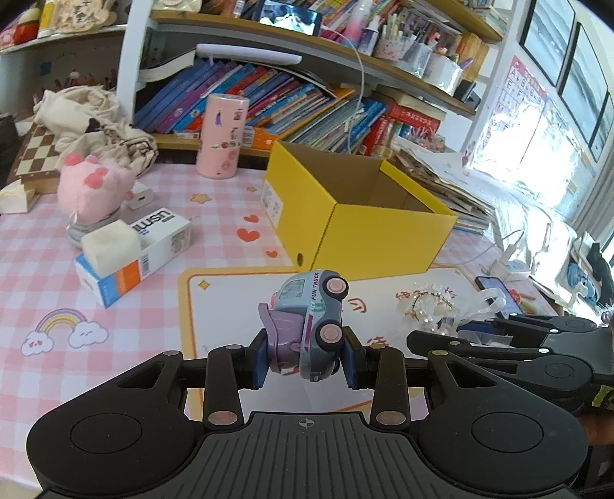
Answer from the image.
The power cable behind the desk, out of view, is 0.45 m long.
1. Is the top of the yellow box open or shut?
open
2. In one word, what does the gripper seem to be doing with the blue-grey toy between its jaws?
grasping
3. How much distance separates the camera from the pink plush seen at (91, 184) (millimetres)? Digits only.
232
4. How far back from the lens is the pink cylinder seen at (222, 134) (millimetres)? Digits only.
484
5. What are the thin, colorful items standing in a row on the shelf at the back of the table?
books
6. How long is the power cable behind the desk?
0.45 m
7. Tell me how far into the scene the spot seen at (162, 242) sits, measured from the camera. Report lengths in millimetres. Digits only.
301
